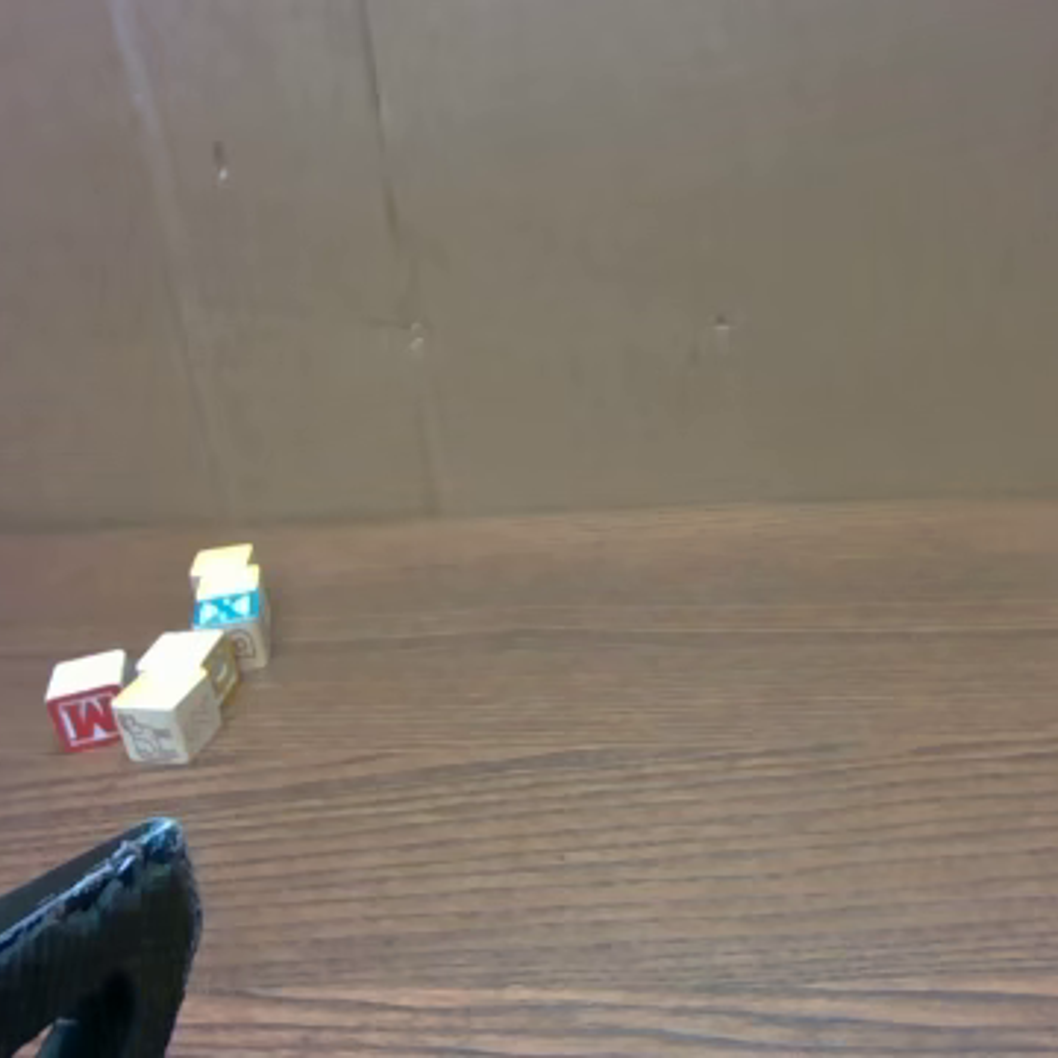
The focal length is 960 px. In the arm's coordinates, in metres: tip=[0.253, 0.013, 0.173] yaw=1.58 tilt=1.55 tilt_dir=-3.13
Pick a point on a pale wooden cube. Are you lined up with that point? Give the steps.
Pale wooden cube: at (166, 703)
Going straight down, the gripper lands: below the picture
Error right in the picture ≈ -0.217 m
Error up in the picture ≈ 0.261 m
Picture right, in the arm's axes = (cos(yaw), sin(yaw)) = (cos(1.58), sin(1.58)) = (-0.009, 1.000)
Picture up, in the arm's axes = (-sin(yaw), cos(yaw)) = (-1.000, -0.009)
Move = error right × picture right + error up × picture up = -0.217 × (-0.009, 1.000) + 0.261 × (-1.000, -0.009) = (-0.259, -0.219) m
New position = tip + move = (0.253, 0.013) + (-0.259, -0.219) = (-0.006, -0.206) m
Distance to move = √((-0.259)² + (-0.219)²) = 0.339 m
Lined up (within 0.02 m)? 0.339 ≥ 0.02, so no
